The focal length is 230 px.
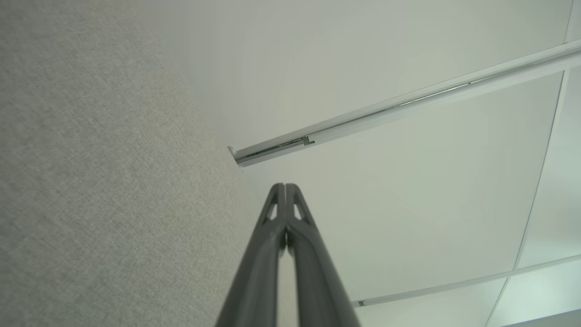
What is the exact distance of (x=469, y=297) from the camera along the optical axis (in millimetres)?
1157

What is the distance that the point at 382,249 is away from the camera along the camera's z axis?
991 millimetres

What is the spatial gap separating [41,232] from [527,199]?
1304mm

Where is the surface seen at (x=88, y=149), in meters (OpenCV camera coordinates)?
(-0.148, -0.011, 0.161)

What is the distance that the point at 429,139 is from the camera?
73.8 cm

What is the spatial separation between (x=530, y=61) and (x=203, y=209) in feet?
3.126

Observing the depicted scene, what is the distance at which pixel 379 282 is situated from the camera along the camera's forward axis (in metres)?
1.109

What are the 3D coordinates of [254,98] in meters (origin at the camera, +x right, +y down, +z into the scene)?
(-0.108, -0.195, 0.688)

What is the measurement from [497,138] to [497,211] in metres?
0.348

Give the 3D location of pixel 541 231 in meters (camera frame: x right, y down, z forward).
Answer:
(1.110, 0.301, 0.922)

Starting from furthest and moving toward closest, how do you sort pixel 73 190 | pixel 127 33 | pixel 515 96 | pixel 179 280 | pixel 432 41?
pixel 515 96, pixel 432 41, pixel 127 33, pixel 179 280, pixel 73 190

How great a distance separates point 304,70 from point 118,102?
53.1cm

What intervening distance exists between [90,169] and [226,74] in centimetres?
56.4

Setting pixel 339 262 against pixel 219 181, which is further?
pixel 339 262

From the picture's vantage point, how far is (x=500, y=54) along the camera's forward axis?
2.028 ft

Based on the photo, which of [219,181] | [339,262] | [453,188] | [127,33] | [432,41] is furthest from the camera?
[339,262]

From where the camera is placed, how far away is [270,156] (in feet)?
2.553

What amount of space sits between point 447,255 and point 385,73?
89.6cm

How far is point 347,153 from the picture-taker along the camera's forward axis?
0.766m

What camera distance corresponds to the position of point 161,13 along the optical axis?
0.577m

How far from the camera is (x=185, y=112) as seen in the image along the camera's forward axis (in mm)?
314

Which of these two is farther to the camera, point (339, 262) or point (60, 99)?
point (339, 262)

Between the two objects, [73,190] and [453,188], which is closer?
[73,190]
